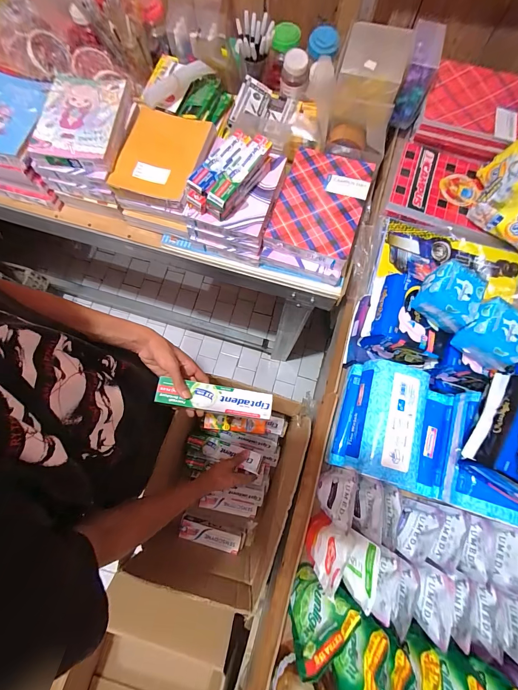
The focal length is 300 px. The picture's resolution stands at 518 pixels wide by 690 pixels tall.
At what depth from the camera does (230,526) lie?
0.792 m

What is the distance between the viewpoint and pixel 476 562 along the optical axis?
0.446 meters

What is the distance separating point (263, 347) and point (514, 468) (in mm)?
974

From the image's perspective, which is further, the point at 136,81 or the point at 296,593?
the point at 136,81

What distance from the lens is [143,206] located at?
0.647 m

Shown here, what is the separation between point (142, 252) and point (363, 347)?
55.4 cm

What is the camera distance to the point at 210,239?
25.30 inches

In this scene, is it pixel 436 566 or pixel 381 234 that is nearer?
pixel 436 566

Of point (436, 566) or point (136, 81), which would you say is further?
point (136, 81)

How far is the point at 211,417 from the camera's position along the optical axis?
30.43 inches

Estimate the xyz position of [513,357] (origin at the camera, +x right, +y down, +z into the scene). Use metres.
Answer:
(0.371, 0.019, 0.438)

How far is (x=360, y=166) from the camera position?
0.662m

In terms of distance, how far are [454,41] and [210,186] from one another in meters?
0.773

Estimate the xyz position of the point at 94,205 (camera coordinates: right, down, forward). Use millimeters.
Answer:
(-373, -316, 681)

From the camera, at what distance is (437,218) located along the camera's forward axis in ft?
2.237

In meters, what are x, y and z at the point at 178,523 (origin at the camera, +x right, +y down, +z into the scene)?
(-0.216, 0.475, 0.783)

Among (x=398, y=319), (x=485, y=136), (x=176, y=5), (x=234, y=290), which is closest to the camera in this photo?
(x=398, y=319)

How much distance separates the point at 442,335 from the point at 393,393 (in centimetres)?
13.2

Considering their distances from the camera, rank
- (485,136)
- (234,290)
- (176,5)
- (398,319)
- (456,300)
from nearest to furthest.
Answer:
1. (456,300)
2. (398,319)
3. (485,136)
4. (176,5)
5. (234,290)

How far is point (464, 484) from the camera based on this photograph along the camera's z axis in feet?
1.545

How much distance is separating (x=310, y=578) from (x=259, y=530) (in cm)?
27.0

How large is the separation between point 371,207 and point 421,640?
0.805 metres

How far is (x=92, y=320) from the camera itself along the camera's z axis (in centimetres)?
48.4
